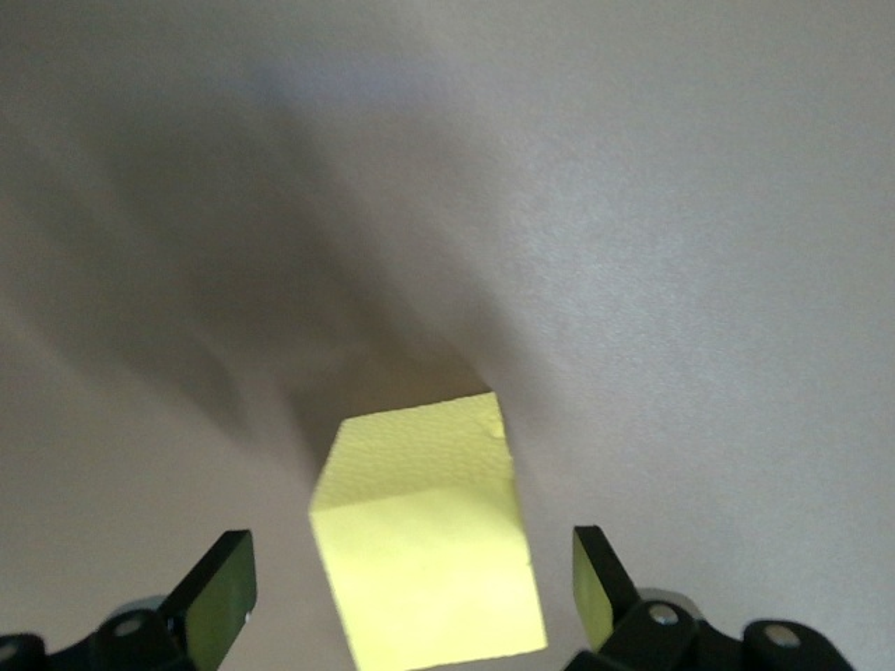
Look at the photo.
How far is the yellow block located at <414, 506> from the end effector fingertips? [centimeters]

The yellow block located at <414, 506> is 2 centimeters away.

